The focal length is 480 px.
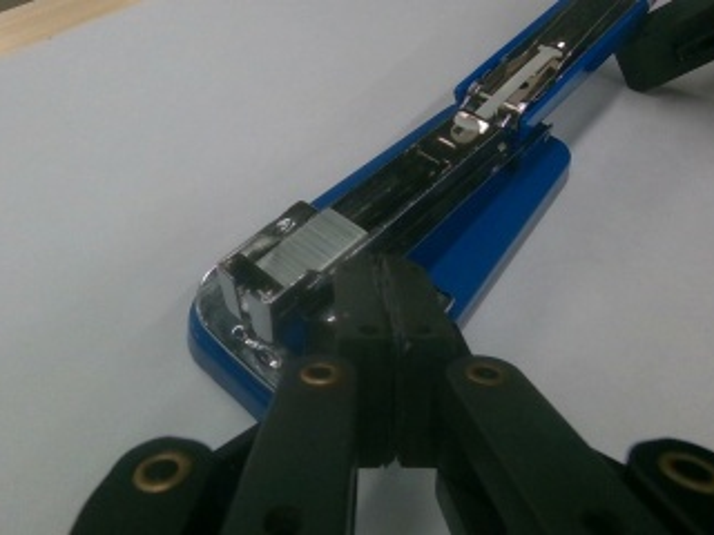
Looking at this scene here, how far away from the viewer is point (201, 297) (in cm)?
11.5

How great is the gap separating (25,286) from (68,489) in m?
0.06

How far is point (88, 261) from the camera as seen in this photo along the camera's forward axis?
0.14 metres

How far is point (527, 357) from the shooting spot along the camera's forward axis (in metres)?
0.13

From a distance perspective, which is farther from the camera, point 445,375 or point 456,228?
point 456,228

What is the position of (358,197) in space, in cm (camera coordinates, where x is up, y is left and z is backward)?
(1.7, 0.0, -11.6)

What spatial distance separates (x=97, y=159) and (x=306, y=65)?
9.8cm

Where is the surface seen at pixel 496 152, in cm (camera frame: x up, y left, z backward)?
(3.3, -4.0, -14.1)

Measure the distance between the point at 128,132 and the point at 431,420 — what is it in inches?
6.36

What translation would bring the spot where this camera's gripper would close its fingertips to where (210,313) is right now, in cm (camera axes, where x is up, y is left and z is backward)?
(-0.4, 3.8, 0.0)

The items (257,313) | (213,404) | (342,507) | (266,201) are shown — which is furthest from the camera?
(266,201)

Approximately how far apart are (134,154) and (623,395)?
0.17 meters

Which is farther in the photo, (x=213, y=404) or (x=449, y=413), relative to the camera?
(x=213, y=404)

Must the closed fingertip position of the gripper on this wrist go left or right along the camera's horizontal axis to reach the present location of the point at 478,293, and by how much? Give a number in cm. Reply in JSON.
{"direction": "right", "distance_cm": 2.9}

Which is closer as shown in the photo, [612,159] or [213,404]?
[213,404]

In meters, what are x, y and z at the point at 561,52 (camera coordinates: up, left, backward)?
(0.070, -0.066, -0.161)

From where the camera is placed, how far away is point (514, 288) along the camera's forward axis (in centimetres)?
14.2

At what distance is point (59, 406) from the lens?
0.11 meters

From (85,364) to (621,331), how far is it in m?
0.14

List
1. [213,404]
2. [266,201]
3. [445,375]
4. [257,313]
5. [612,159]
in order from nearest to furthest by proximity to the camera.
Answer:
[445,375]
[257,313]
[213,404]
[266,201]
[612,159]

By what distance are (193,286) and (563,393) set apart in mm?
103

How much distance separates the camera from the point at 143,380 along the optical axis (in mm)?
119

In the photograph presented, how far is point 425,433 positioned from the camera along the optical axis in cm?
7.7

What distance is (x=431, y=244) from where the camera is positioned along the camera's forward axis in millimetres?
128

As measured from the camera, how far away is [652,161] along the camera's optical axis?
0.592 ft

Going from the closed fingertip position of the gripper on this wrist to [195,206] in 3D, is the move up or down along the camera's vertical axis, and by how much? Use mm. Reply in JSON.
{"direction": "up", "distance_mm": 27}

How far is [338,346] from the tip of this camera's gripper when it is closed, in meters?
0.04
